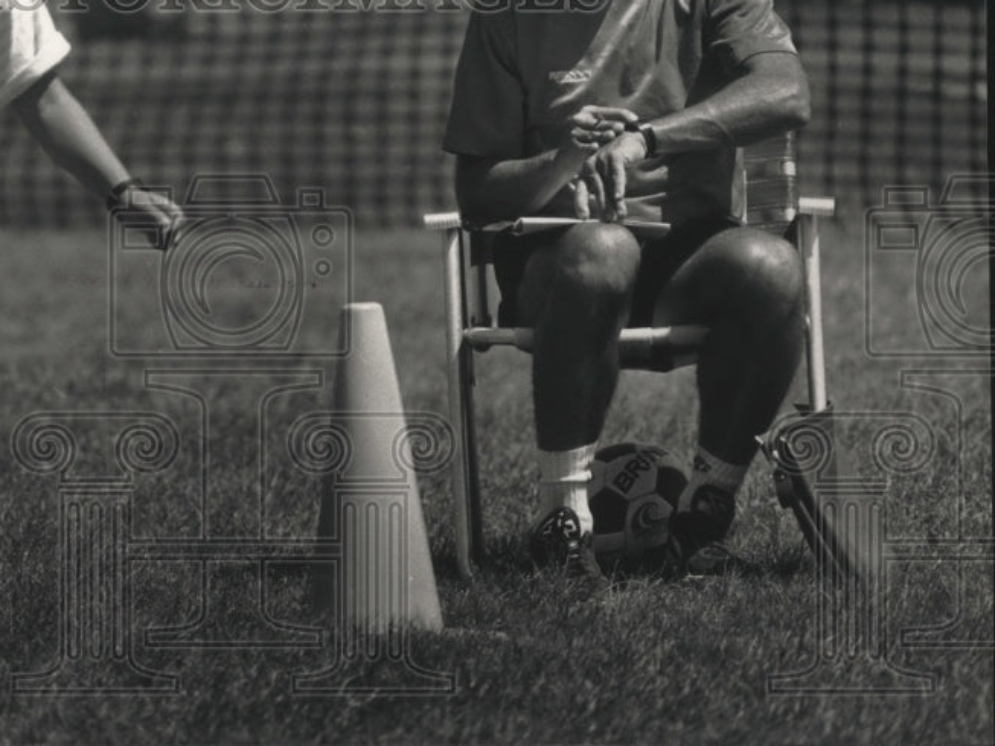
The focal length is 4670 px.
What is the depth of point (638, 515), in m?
10.250
